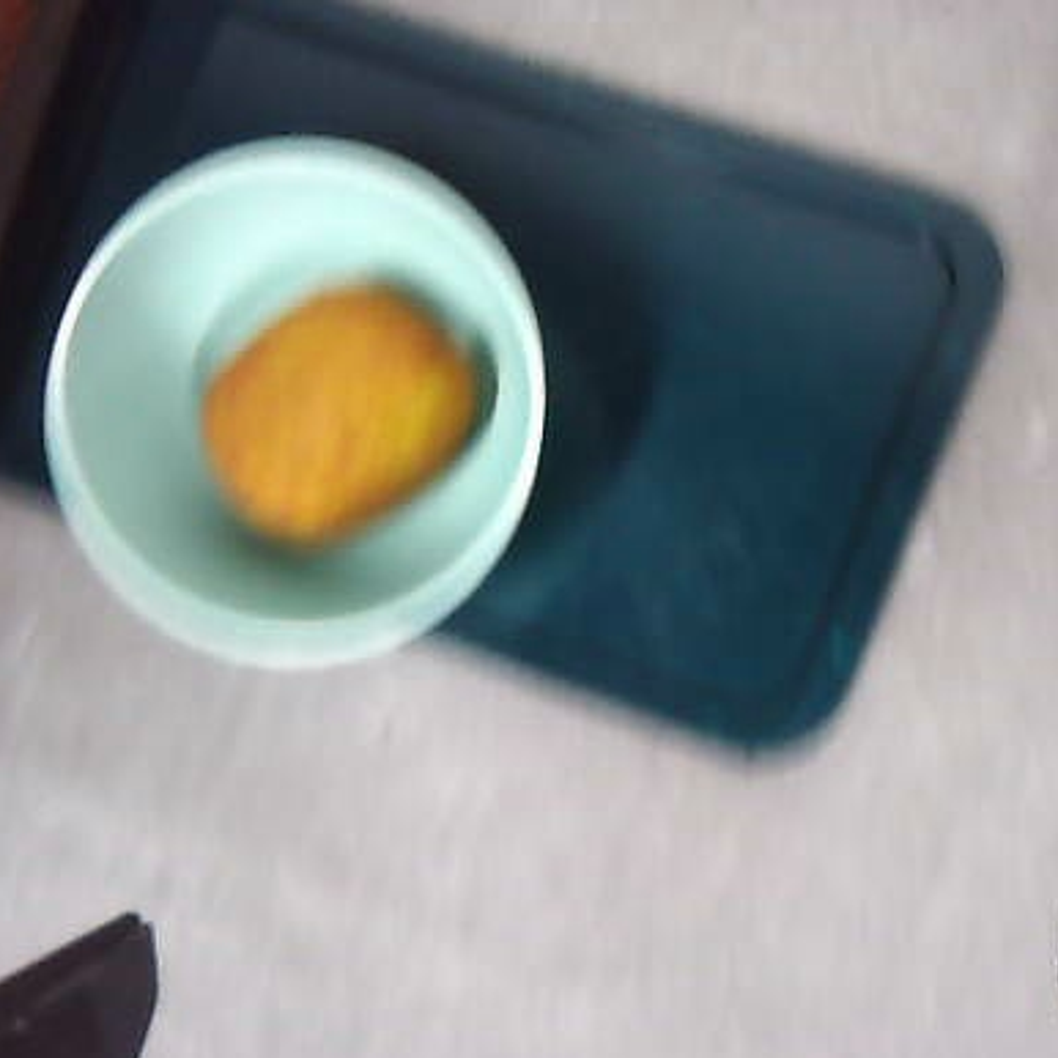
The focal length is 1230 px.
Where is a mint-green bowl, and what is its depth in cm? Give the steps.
Location: (261, 226)
Endpoints: (51, 372), (538, 433)
Apparent span = √((538 − 51)² + (433 − 372)²) = 491 px
True span ≈ 11.8 cm
Depth = focal length × true span ÷ apparent span = 1230 × 11.8 ÷ 491 = 29.6 cm
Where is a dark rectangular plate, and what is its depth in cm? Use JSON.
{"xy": [766, 316], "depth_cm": 33.9}
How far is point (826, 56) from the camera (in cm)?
33.8
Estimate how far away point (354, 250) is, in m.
0.32
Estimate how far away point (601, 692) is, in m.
0.34
